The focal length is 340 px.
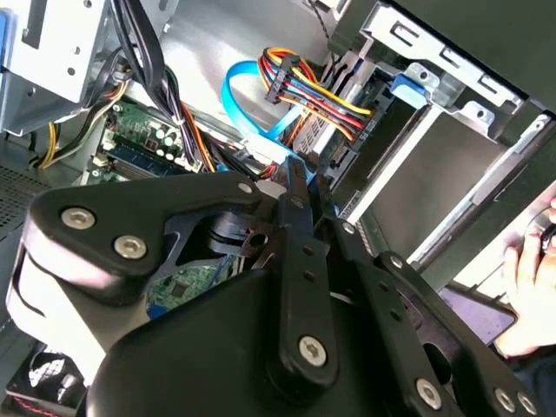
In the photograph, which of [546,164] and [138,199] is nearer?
[138,199]

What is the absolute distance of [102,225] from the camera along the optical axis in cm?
7.1

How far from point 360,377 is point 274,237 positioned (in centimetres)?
4.5

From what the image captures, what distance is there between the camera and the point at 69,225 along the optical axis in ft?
0.219

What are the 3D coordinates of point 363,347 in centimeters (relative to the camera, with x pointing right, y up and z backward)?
(2.0, -3.3, -7.9)

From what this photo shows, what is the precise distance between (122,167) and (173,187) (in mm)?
253

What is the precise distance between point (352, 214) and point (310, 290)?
126 mm

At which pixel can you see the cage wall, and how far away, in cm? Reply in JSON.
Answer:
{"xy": [444, 174], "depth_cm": 23.4}

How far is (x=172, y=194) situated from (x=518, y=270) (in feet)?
1.423

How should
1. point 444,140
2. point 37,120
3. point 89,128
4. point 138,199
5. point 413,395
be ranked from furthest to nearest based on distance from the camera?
point 89,128 > point 444,140 > point 37,120 > point 138,199 > point 413,395

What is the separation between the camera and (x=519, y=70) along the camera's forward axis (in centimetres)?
14.2

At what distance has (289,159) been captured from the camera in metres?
0.155

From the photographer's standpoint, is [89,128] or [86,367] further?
[89,128]

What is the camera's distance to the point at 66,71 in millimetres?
153

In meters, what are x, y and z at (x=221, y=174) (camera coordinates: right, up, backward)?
(-0.018, 0.011, -0.114)

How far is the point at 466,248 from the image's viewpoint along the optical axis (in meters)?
0.185

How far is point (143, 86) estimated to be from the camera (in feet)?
0.759

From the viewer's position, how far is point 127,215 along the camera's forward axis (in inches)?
3.02
